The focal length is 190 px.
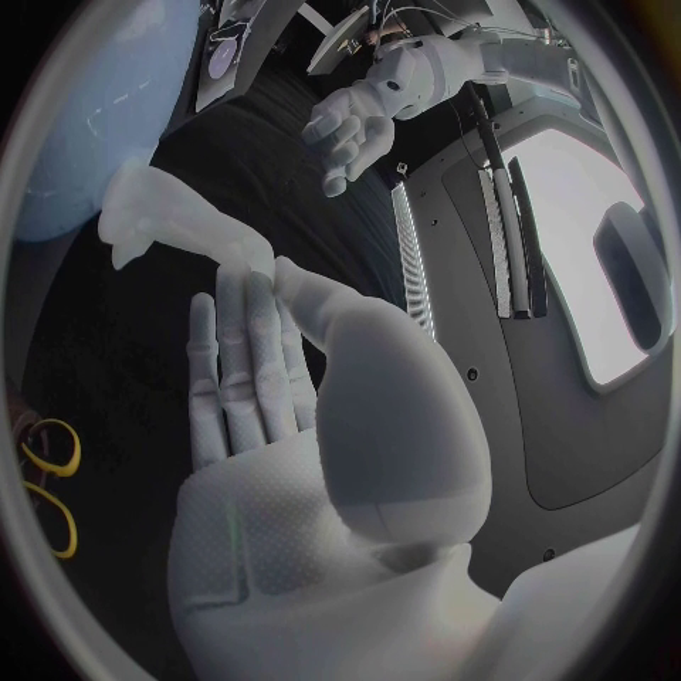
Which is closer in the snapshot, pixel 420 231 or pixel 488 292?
pixel 488 292

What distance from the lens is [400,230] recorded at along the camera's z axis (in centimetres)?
202.3

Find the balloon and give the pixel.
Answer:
[100,115]

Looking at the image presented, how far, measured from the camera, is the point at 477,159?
4.604 ft

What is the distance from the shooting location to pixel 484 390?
101.7 centimetres

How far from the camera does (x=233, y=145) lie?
25.78 inches

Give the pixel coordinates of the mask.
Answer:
(178,220)

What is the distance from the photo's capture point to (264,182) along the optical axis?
763 millimetres

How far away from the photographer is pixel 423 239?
1791mm

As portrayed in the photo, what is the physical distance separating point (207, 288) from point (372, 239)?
131.4 centimetres

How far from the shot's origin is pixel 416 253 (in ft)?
5.785

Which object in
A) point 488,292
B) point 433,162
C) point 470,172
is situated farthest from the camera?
point 433,162

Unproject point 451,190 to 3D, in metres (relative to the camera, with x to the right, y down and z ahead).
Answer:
(1.306, -1.333, 1.652)

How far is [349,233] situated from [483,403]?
1279 millimetres

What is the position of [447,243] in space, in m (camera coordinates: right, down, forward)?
(1.078, -0.740, 1.555)

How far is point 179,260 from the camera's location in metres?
0.452

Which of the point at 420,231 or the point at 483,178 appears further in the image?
the point at 420,231

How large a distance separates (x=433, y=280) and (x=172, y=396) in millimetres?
1865

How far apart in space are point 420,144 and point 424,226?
115.6cm
